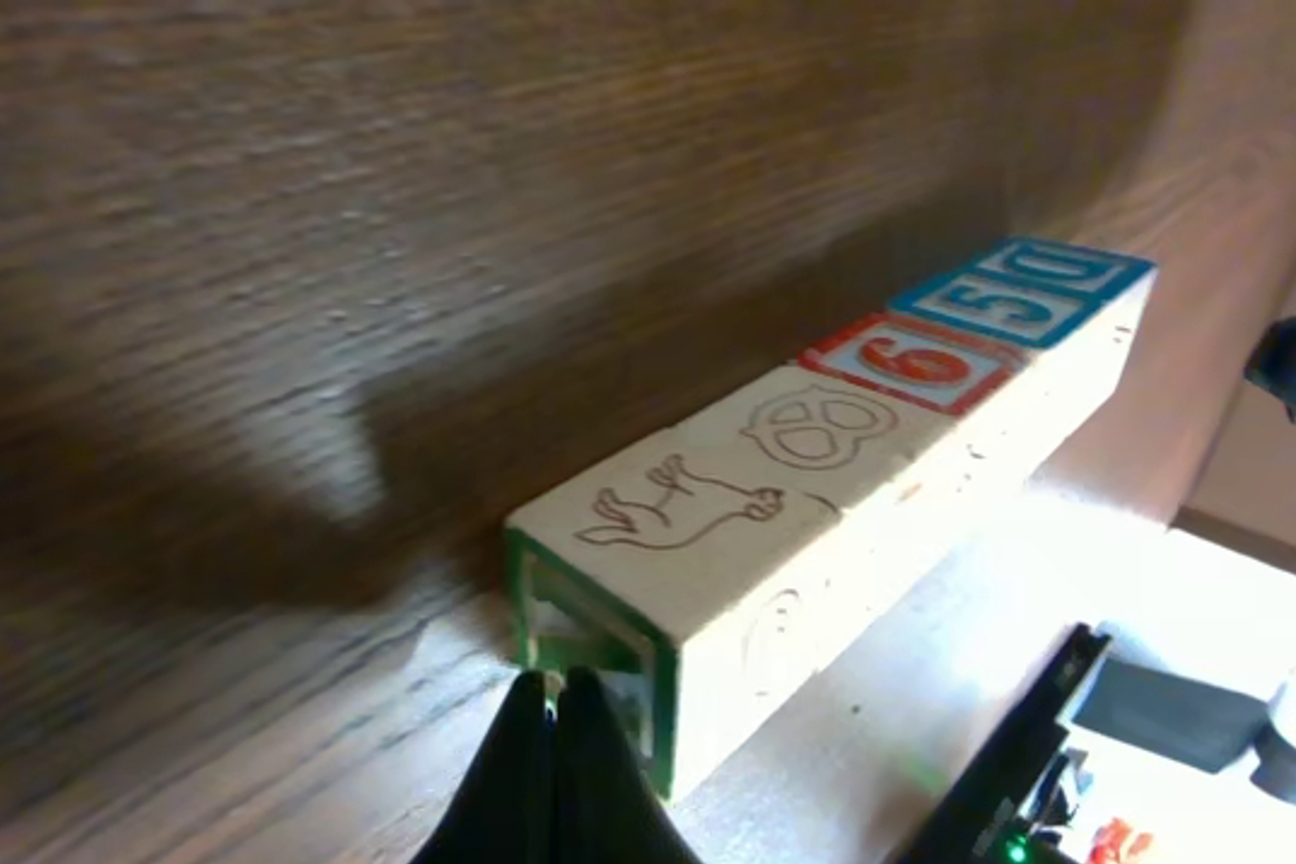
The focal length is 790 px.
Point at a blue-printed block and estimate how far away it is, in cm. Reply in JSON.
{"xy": [1024, 295], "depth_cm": 15.4}
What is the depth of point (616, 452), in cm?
11.2
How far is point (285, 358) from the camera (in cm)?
7.3
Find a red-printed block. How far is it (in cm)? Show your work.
Location: (906, 358)
Edge pixels: (830, 337), (998, 385)
Size in the image = √((998 - 830)² + (385 - 337)²) = 175 px
Actual size ≈ 2.8 cm
Depth = focal length · actual size / size in the image = 790 · 2.8 / 175 = 12.6 cm
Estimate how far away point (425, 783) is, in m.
0.11
